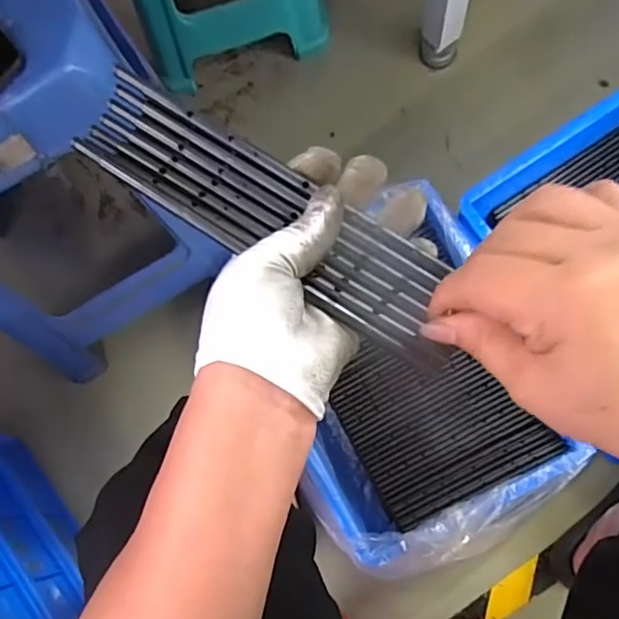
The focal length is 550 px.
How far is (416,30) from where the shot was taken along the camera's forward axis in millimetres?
968

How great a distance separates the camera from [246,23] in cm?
92.3

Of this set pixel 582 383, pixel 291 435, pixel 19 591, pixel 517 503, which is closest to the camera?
pixel 582 383

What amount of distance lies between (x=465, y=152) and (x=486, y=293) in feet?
2.359

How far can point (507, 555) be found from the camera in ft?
2.327

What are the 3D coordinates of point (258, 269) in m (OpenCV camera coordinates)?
(-0.025, -0.014, 0.267)

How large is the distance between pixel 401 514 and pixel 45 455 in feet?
1.903

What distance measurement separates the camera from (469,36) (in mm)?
961

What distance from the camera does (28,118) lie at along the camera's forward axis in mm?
492

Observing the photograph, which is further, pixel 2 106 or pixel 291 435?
pixel 2 106

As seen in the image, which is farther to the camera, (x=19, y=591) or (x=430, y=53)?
(x=430, y=53)

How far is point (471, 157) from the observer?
902 mm

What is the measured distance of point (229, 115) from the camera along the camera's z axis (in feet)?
3.117

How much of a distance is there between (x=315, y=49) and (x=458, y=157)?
0.942 feet

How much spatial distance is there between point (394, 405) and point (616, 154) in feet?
1.562

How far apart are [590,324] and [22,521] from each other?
2.248 feet

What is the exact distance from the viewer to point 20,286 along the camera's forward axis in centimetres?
94.5

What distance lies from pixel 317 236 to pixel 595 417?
0.494ft

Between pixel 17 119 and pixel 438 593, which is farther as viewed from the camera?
pixel 438 593

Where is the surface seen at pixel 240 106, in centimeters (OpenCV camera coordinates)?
(-11.3, -29.7, 96.0)

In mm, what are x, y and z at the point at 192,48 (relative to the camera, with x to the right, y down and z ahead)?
(-178, -365, 925)

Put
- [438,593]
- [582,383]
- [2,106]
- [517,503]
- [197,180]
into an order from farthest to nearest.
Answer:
[438,593] → [517,503] → [2,106] → [197,180] → [582,383]

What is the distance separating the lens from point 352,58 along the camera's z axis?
0.979m
